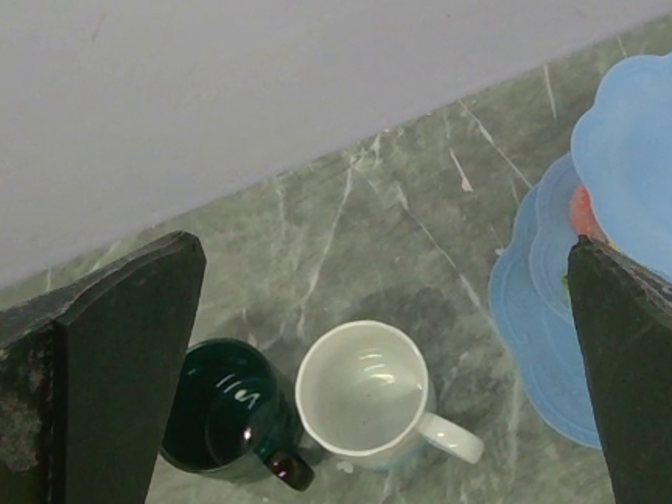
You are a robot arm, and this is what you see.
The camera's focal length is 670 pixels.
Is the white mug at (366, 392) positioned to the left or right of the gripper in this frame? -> left
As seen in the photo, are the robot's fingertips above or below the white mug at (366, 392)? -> above
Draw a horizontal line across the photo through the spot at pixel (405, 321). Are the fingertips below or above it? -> above
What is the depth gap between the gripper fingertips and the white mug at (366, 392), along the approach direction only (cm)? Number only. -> 10.9
